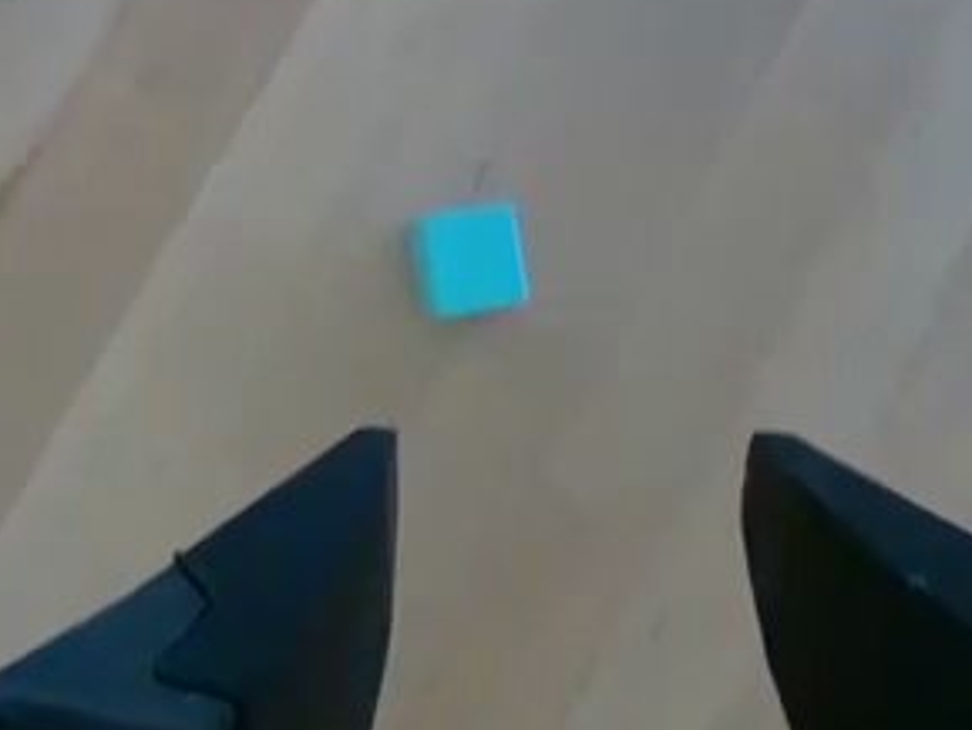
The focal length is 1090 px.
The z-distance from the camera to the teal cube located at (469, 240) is 331 mm.
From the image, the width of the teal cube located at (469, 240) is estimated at 32 mm.
